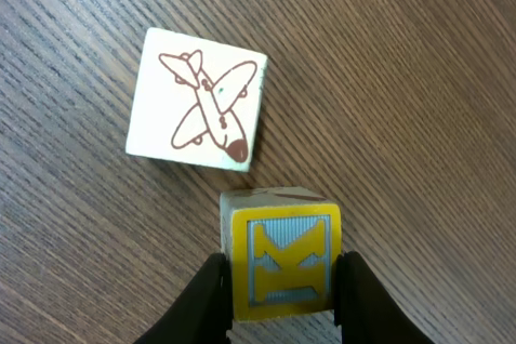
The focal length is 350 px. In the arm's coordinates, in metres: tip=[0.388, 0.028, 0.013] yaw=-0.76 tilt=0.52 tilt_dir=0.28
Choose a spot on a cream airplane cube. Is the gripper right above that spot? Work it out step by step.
Cream airplane cube: pixel (198, 100)
Going straight down, the gripper lands at: (281, 274)
Offset right in the picture ≈ -0.022 m
Offset up in the picture ≈ 0.047 m
Picture right, in the arm's axes = (cos(yaw), sin(yaw)) = (cos(-0.76), sin(-0.76)) = (0.725, -0.689)
Picture up, in the arm's axes = (-sin(yaw), cos(yaw)) = (0.689, 0.725)
Move = offset right · picture right + offset up · picture up = -0.022 · (0.725, -0.689) + 0.047 · (0.689, 0.725) = (0.016, 0.049) m
Target = tip + move = (0.388, 0.028) + (0.016, 0.049) = (0.404, 0.077) m
Length of the move = √(0.016² + 0.049²) = 0.052 m
Lined up (within 0.02 m)? 0.052 ≥ 0.02, so no
